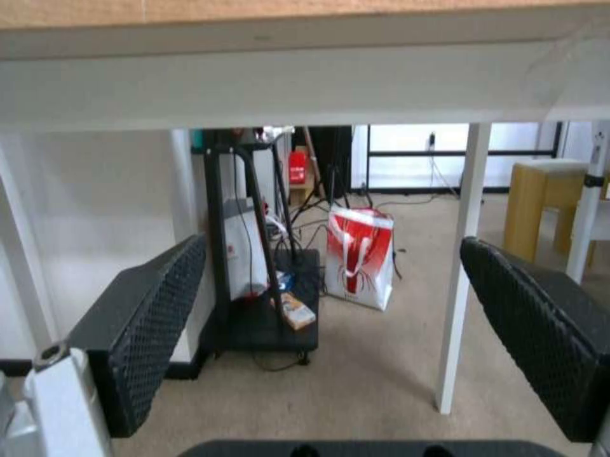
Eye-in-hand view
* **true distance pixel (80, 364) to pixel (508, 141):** 3.5 m
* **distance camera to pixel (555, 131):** 2.7 m
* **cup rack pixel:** not in this picture
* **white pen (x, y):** white pen not found
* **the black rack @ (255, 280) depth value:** 1.2 m
